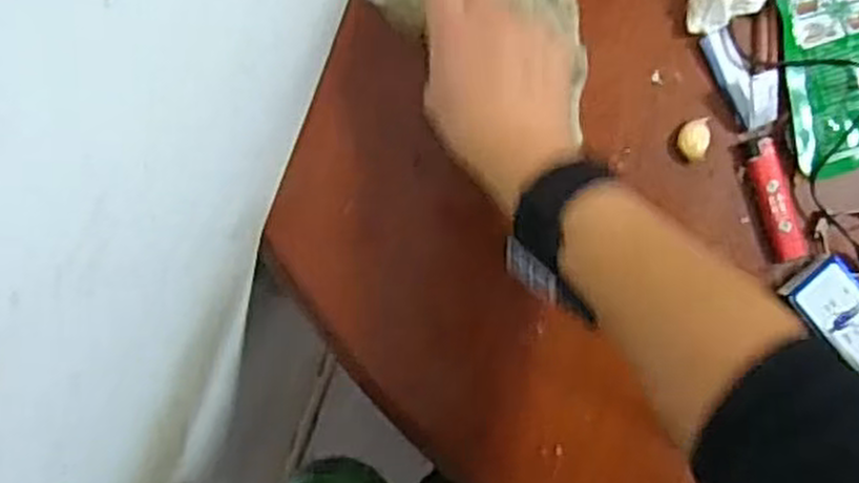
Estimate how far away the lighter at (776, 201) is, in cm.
54.3
